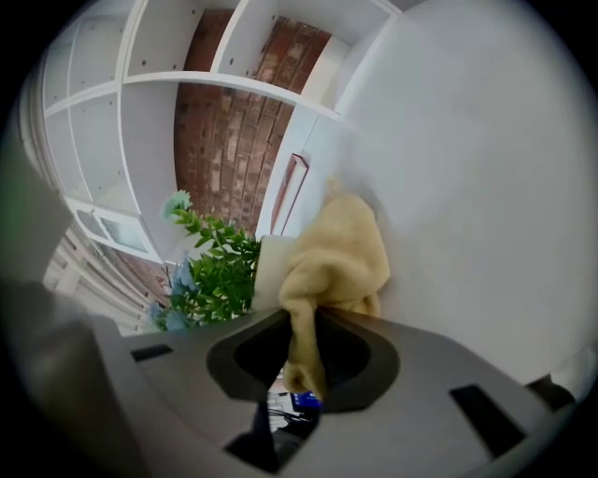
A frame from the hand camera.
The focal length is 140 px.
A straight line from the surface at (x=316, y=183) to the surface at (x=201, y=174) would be sixty-two centimetres long.
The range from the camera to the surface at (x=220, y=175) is fifty-seven centimetres.
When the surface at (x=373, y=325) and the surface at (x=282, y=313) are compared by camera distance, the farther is the surface at (x=282, y=313).
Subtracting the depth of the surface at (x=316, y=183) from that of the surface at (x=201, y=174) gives twenty-eight centimetres.
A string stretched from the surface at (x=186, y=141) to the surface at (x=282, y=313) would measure seventy-five centimetres.
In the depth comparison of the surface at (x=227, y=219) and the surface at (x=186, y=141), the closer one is the surface at (x=186, y=141).
